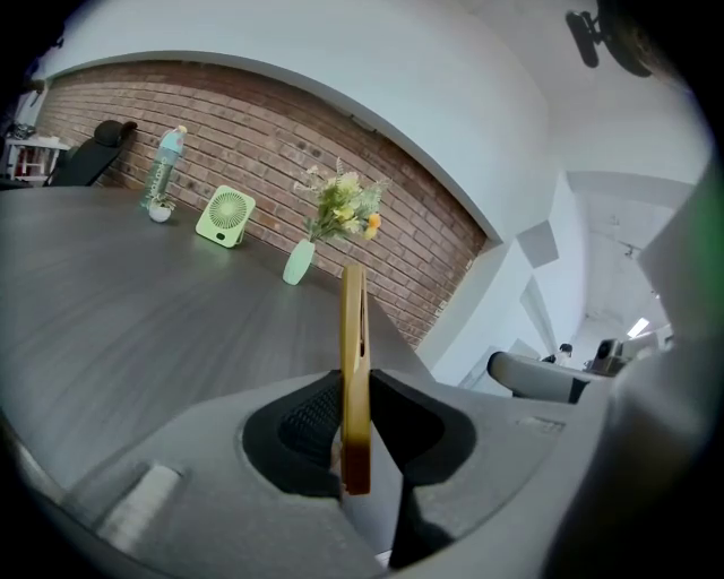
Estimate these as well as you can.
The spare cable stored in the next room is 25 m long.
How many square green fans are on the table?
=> There is one square green fan on the table.
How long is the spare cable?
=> 25 m
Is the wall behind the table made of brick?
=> Yes, it is.
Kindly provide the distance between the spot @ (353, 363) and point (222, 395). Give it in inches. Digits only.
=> 6
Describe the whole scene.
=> A gripper holds a thin, yellowish-brown object in front of a dark table. Several items stand on the table, including a vase of flowers, a small fan and a bottle. Behind it are a brick wall, white walls and a black chair off to the left.
